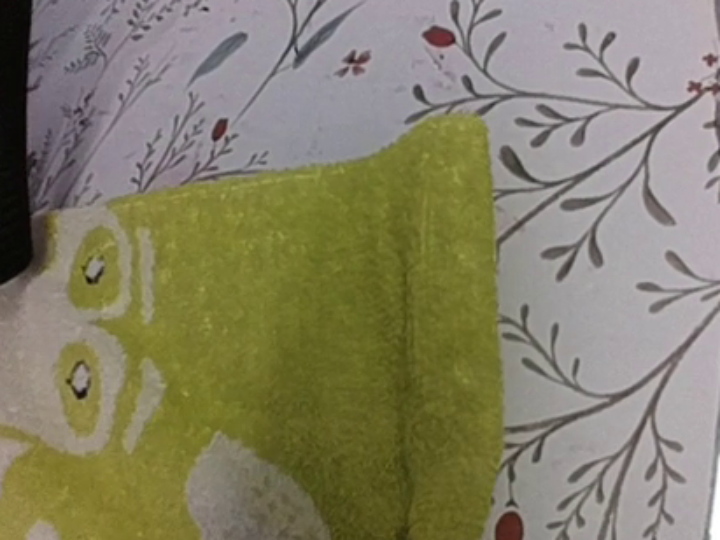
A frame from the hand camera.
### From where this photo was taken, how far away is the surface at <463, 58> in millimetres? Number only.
152

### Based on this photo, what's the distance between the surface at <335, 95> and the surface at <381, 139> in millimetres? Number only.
23

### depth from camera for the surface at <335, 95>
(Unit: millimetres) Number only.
163

